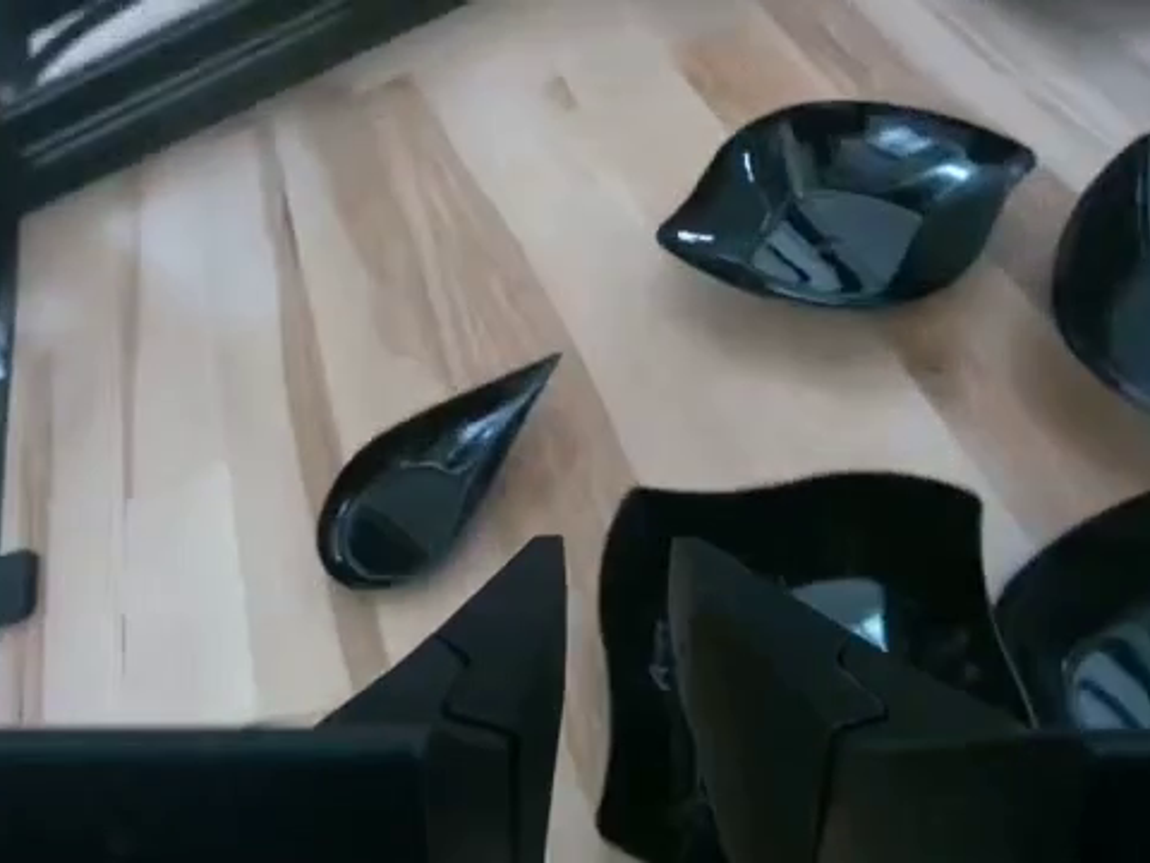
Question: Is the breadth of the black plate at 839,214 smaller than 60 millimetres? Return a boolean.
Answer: False

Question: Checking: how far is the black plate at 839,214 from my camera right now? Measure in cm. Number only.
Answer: 23.4

